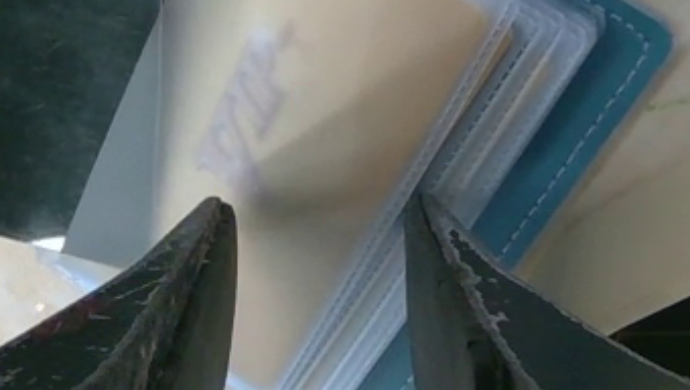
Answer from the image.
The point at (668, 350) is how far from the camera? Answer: Somewhere near 15.5 cm.
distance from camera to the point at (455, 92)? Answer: Approximately 13.2 cm.
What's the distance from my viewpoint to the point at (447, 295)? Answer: It's 10.3 cm away.
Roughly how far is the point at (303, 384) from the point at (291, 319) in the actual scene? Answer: I get 1.4 cm.
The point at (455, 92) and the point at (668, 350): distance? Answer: They're about 6.2 cm apart.
